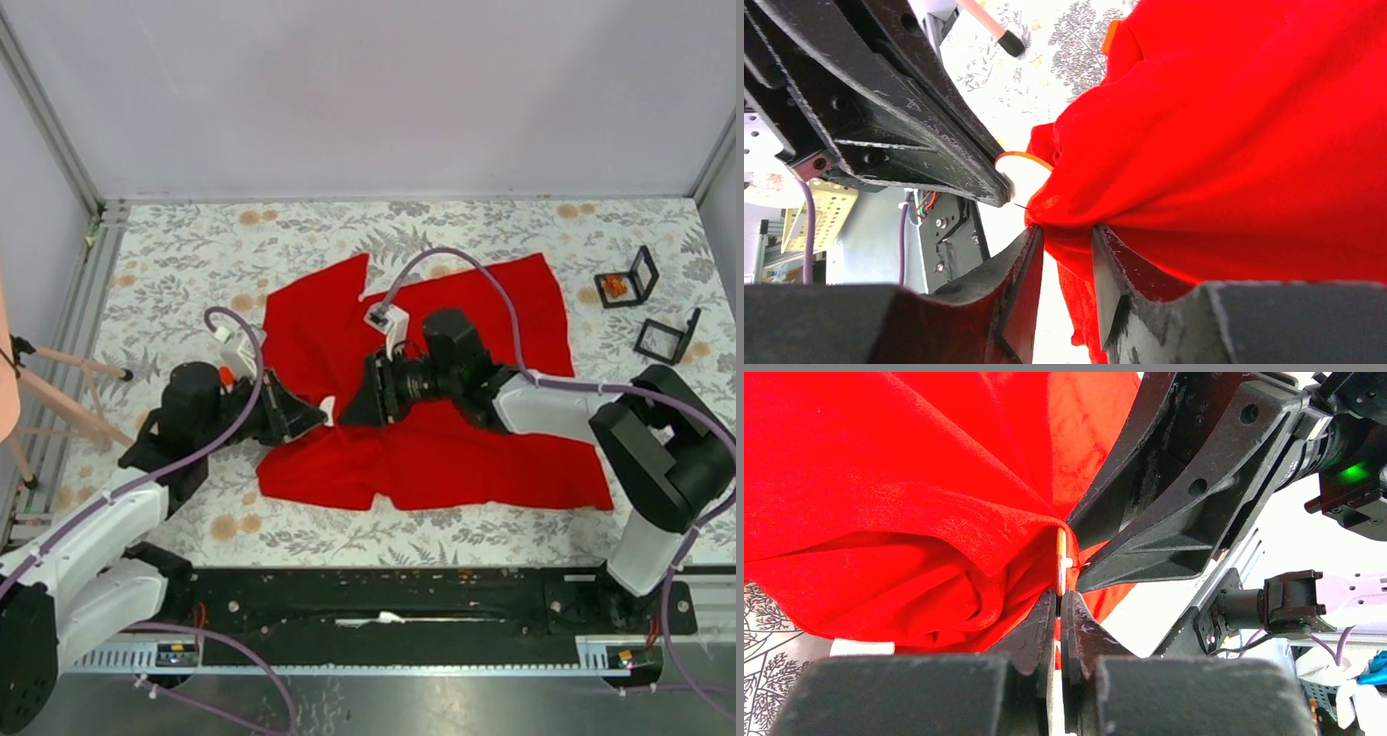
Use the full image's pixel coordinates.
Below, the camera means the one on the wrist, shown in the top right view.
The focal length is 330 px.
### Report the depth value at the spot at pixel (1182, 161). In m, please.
0.131

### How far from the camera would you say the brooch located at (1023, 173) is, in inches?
5.3

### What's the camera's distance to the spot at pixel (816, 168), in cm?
15.4

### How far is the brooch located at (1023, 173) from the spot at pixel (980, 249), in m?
0.247

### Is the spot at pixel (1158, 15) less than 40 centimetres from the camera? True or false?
true

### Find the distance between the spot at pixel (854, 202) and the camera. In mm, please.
659

